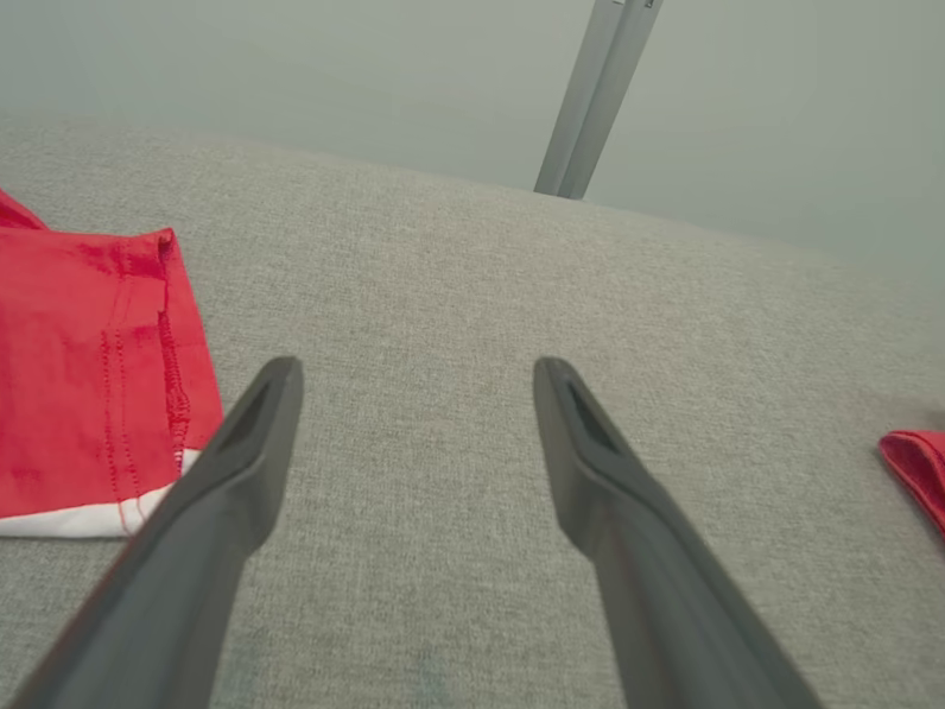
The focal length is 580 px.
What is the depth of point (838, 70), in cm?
61.9
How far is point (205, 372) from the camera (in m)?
0.205
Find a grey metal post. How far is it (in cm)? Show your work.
Position in the image: (603, 70)
Edges: (579, 51), (633, 71)
Size in pixels = √((633 - 579)² + (71 - 51)²) = 58 px
True size ≈ 6.5 cm
Depth = focal length · true size / size in pixels = 580 · 6.5 / 58 = 65.0 cm
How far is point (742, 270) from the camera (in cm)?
35.6
